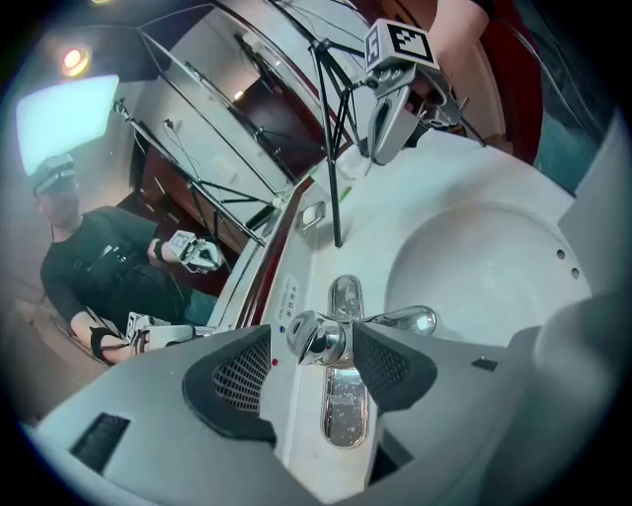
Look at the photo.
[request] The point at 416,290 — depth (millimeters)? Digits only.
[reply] 216
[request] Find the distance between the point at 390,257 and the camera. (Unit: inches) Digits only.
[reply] 10.2
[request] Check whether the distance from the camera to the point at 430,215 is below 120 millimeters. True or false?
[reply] false
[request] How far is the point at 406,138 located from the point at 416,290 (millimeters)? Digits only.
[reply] 224
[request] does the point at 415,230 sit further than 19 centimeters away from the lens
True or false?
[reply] true
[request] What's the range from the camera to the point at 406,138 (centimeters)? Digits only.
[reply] 13.5
